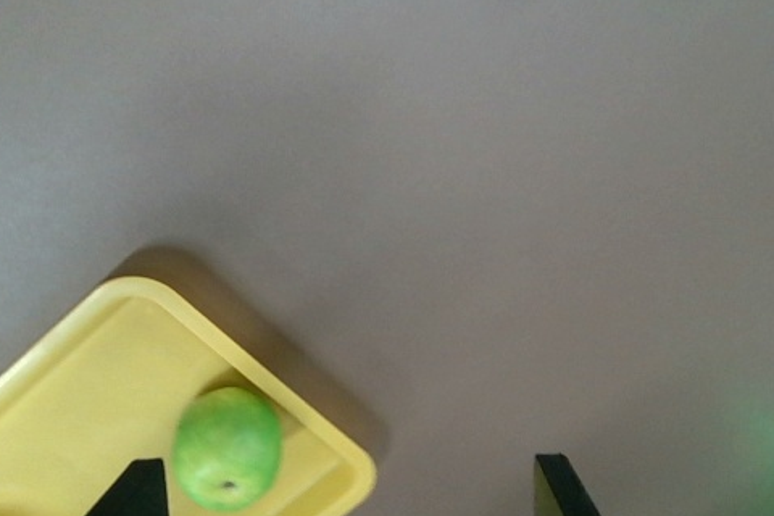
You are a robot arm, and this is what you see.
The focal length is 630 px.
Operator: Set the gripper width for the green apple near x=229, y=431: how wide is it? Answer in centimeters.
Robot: approx. 7.4 centimeters
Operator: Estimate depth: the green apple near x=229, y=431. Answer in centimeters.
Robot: approx. 42.6 centimeters
